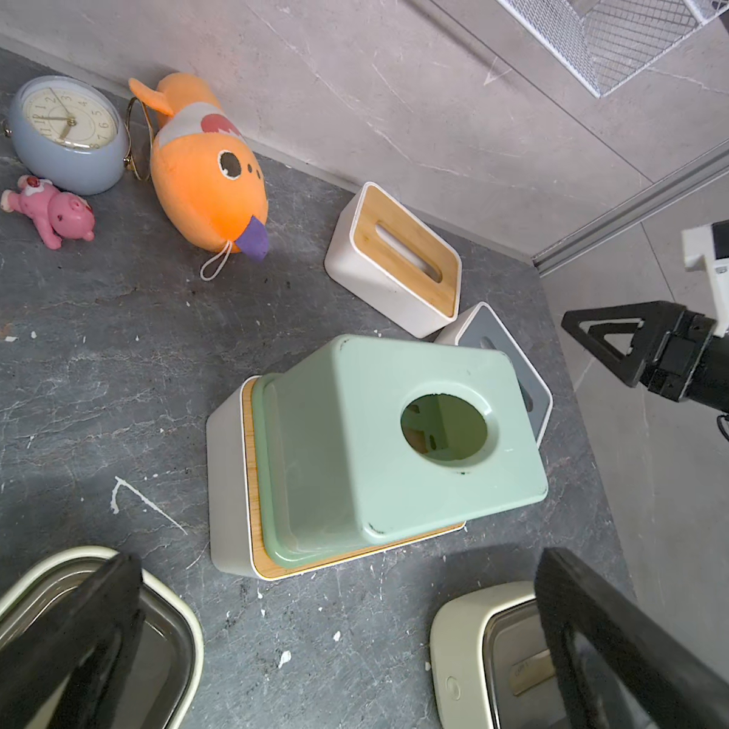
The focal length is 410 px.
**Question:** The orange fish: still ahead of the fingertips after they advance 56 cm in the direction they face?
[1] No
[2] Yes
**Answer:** [1] No

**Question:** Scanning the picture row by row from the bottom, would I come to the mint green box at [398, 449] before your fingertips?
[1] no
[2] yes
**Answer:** [1] no

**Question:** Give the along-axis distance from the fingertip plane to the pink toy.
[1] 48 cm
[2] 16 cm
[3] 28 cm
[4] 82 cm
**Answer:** [3] 28 cm

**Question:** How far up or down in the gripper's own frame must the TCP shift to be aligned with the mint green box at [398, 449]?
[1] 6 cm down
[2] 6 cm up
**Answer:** [1] 6 cm down

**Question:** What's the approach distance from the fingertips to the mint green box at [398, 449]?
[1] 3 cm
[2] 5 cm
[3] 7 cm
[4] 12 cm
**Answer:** [4] 12 cm

